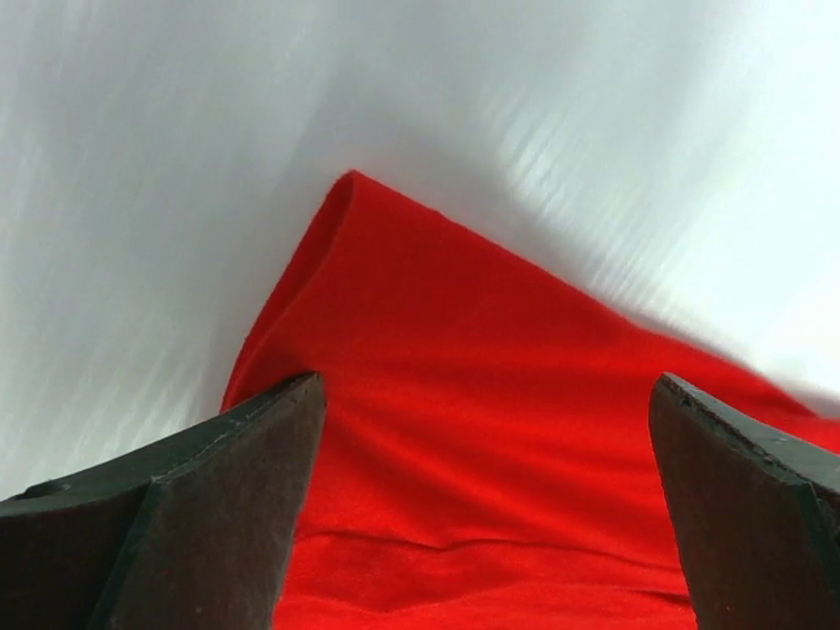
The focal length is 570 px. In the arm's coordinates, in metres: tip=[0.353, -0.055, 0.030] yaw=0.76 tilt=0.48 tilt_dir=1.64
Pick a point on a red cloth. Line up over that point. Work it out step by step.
Red cloth: pixel (487, 524)
Going straight down, the gripper lands at: (469, 370)
Gap right in the image ≈ 0.004 m
Gap up in the image ≈ -0.058 m
Image right, in the arm's axes = (cos(yaw), sin(yaw)) = (cos(0.76), sin(0.76)) = (0.725, 0.689)
Image up, in the arm's axes = (-sin(yaw), cos(yaw)) = (-0.689, 0.725)
Move = gap right × image right + gap up × image up = 0.004 × (0.725, 0.689) + (-0.058) × (-0.689, 0.725) = (0.043, -0.039) m
Target = tip + move = (0.353, -0.055) + (0.043, -0.039) = (0.396, -0.094) m
Distance to move = √(0.043² + (-0.039)²) = 0.058 m
Lined up before the move (within 0.02 m)? 0.058 ≥ 0.02, so no
